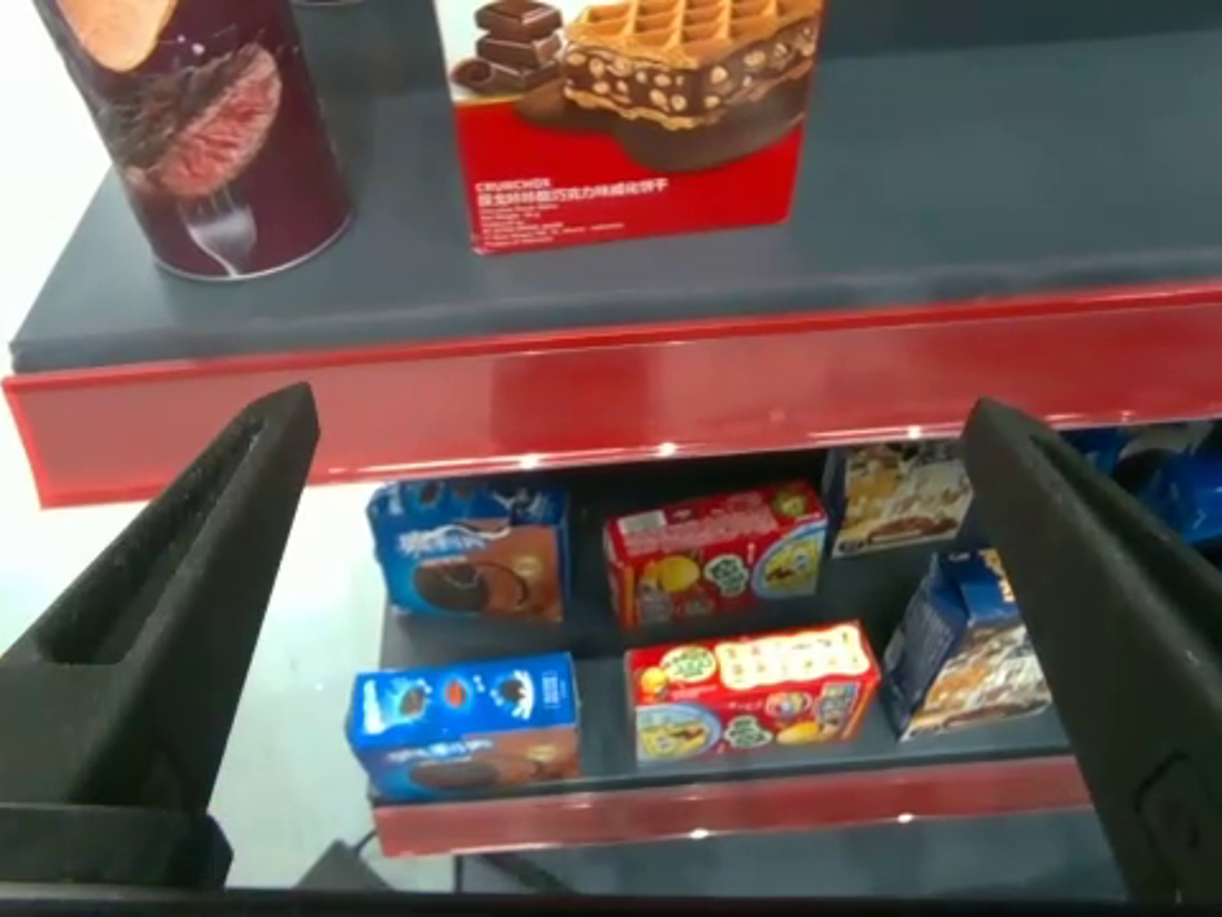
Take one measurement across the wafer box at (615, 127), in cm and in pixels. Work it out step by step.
Real span ≈ 9.4 cm
Edge pixels: (459, 127), (800, 127)
Apparent span = 800 - 459 = 341 px
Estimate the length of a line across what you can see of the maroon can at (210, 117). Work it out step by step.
Real span ≈ 5.7 cm
Edge pixels: (111, 149), (310, 87)
Apparent span = sqrt((310 - 111)^2 + (149 - 87)^2) = 208 px
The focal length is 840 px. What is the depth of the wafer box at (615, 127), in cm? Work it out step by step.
Depth = focal length * real span / apparent span = 840 * 9.4 / 341 = 23.2 cm
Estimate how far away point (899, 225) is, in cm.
25.2
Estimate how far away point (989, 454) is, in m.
0.12
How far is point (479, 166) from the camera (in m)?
0.23
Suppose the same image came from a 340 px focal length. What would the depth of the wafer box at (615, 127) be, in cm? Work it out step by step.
Depth = focal length * real span / apparent span = 340 * 9.4 / 341 = 9.4 cm
